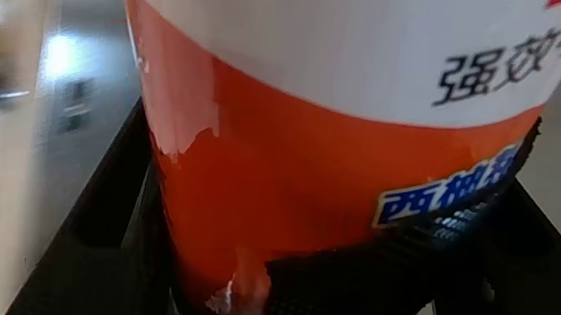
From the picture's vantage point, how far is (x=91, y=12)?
42.3 cm

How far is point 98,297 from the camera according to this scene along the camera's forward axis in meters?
0.081

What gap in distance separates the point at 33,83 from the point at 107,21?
8.0cm

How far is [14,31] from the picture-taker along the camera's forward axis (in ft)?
1.467

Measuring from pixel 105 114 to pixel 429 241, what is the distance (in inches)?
16.99

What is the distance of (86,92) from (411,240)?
1.386 feet

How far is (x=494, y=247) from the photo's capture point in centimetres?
9.2

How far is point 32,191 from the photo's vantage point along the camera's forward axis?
478mm

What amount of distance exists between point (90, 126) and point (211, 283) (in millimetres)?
414

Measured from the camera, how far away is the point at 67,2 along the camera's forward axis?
41.0cm

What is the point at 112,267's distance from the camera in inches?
3.35

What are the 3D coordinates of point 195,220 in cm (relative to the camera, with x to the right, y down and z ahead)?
(-1.3, 0.9, 8.1)

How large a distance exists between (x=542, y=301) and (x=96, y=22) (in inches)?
16.30

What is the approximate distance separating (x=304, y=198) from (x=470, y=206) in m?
0.025

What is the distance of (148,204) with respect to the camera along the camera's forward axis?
9.6 centimetres

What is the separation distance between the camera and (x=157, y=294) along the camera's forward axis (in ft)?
0.306

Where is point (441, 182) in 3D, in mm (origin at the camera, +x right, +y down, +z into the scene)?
(20, 3, 71)

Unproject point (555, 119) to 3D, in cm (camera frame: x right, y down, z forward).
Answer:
(17.8, -2.5, 36.4)
